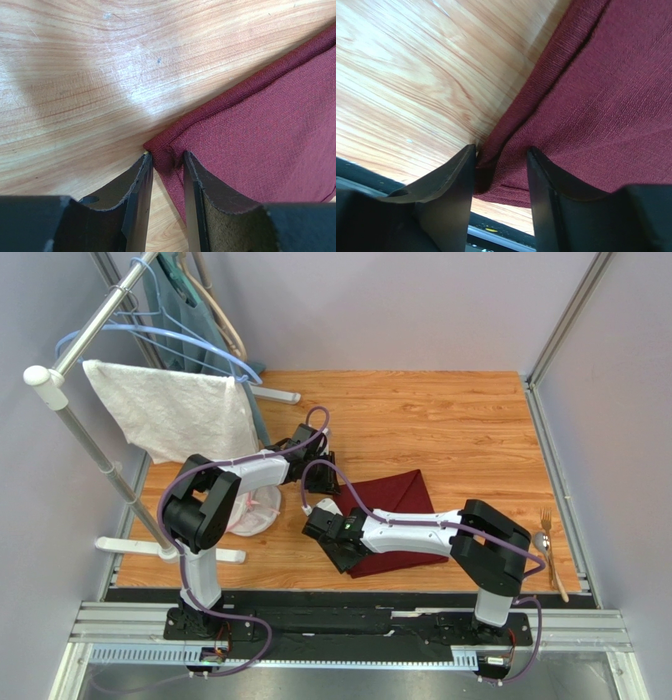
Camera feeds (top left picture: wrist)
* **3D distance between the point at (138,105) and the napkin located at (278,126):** 13.3 cm
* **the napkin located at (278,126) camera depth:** 19.9 cm
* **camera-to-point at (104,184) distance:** 14.6 cm
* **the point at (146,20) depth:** 11.8 cm
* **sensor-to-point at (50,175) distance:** 12.8 cm
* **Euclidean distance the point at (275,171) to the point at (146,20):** 18.9 cm
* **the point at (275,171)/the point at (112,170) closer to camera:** The point at (112,170)
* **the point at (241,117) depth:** 17.5 cm
